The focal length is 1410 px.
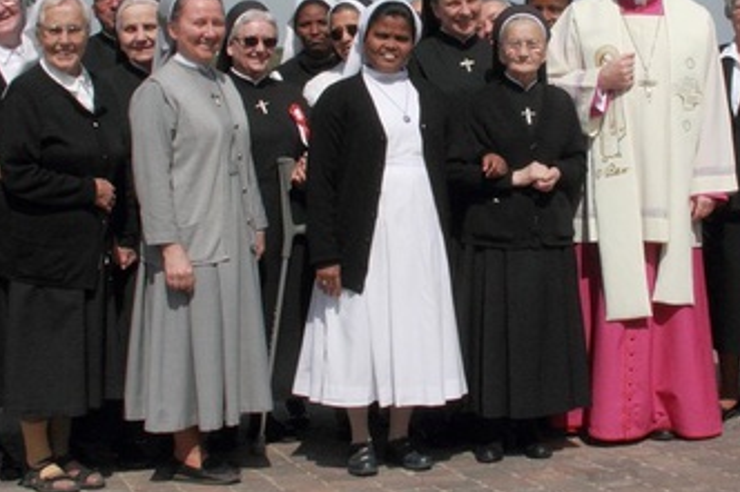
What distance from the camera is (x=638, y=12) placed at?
259 inches

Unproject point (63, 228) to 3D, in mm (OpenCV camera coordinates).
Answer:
(-1205, -76, 5732)

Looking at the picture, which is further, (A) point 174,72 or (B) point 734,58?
(B) point 734,58

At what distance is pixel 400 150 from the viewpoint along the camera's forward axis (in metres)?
6.05

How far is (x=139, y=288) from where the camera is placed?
5.85 meters

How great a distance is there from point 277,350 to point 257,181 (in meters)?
0.80

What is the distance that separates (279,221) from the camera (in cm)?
648

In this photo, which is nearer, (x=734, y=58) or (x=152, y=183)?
(x=152, y=183)

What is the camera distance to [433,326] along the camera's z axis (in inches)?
238

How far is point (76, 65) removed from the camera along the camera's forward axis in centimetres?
577

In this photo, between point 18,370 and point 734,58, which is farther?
point 734,58

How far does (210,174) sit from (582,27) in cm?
198

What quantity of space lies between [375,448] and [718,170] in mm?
2057

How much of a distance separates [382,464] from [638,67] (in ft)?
7.12

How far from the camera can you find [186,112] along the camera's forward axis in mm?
5744

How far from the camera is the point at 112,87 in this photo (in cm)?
615

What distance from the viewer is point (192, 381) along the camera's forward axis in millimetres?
5813

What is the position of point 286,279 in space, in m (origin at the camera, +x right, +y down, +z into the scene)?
(-0.38, 0.15, 6.56)

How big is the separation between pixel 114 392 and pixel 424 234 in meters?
1.44

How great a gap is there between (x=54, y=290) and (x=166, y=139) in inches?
29.3

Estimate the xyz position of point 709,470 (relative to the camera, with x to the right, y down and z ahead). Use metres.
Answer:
(1.45, 0.96, 5.99)
